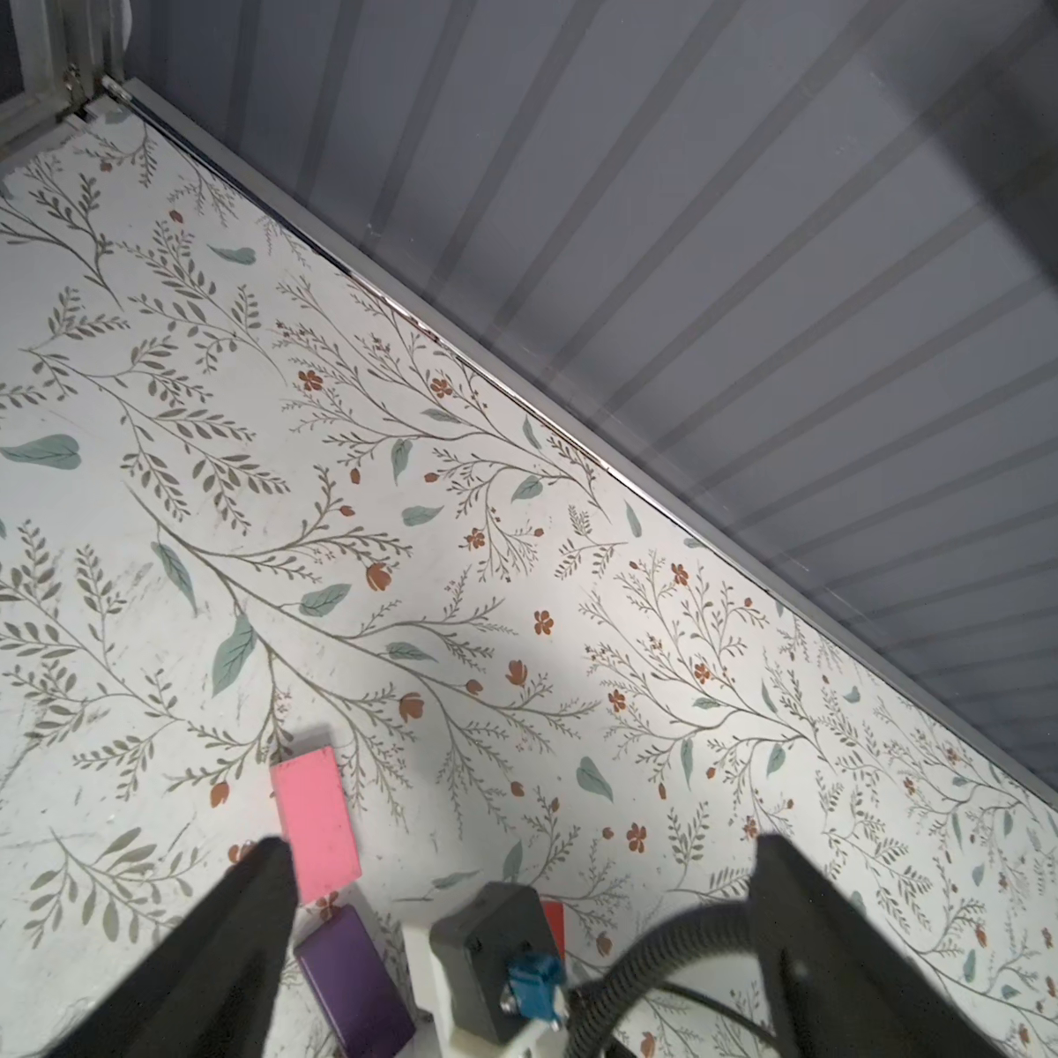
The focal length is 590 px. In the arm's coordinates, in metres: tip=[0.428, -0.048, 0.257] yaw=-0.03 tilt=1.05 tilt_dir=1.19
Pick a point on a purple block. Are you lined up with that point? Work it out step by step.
Purple block: at (339, 960)
Spot straight below the gripper: (253, 858)
Error right in the picture ≈ 0.041 m
Error up in the picture ≈ -0.038 m
Picture right, in the arm's axes = (cos(yaw), sin(yaw)) = (cos(-0.03), sin(-0.03)) = (1.000, -0.030)
Picture up, in the arm's axes = (-sin(yaw), cos(yaw)) = (0.030, 1.000)
Move = error right · picture right + error up · picture up = 0.041 · (1.000, -0.030) + (-0.038) · (0.030, 1.000) = (0.040, -0.039) m
Target = tip + move = (0.428, -0.048) + (0.040, -0.039) = (0.468, -0.087) m
Distance to move = √(0.040² + (-0.039)²) = 0.056 m
Lined up (within 0.02 m)? 0.056 ≥ 0.02, so no
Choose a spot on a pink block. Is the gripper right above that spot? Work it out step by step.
Pink block: at (303, 780)
Spot straight below the gripper: (253, 858)
Error right in the picture ≈ 0.014 m
Error up in the picture ≈ 0.031 m
Picture right, in the arm's axes = (cos(yaw), sin(yaw)) = (cos(-0.03), sin(-0.03)) = (1.000, -0.030)
Picture up, in the arm's axes = (-sin(yaw), cos(yaw)) = (0.030, 1.000)
Move = error right · picture right + error up · picture up = 0.014 · (1.000, -0.030) + 0.031 · (0.030, 1.000) = (0.015, 0.031) m
Target = tip + move = (0.428, -0.048) + (0.015, 0.031) = (0.443, -0.017) m
Distance to move = √(0.015² + 0.031²) = 0.034 m
Lined up (within 0.02 m)? 0.034 ≥ 0.02, so no
